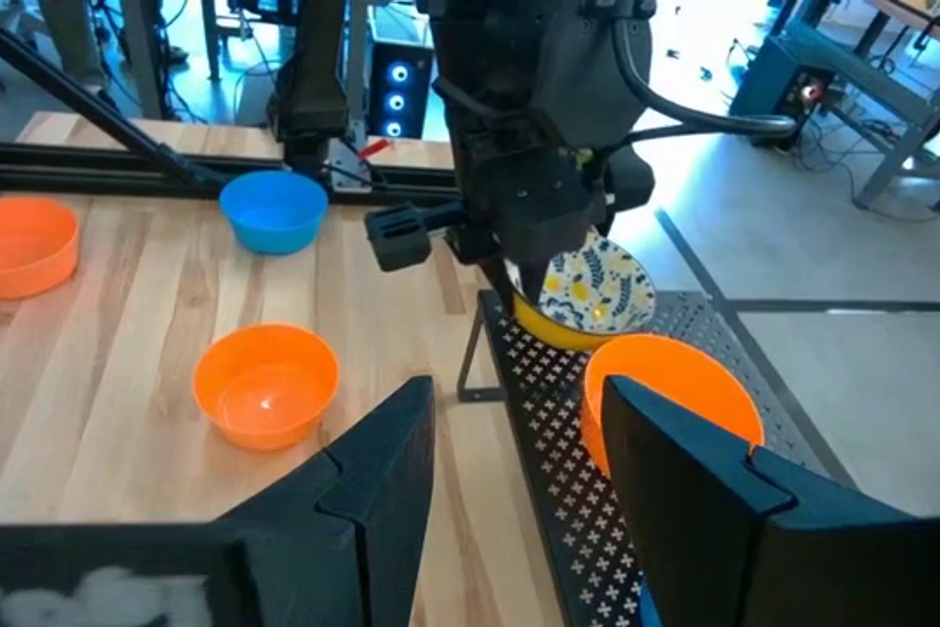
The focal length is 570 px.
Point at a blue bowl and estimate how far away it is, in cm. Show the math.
Pixel: (274, 202)
Edge pixels: (223, 212), (324, 212)
Size in pixels = 324 - 223 = 101 px
Actual size ~ 11.3 cm
Distance from the camera = focal length * actual size / size in pixels = 570 * 11.3 / 101 = 63.8 cm
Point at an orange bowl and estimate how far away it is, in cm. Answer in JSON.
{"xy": [265, 373], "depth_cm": 52.7}
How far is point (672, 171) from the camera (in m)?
3.050
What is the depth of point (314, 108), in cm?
62.8
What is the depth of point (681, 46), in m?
4.356
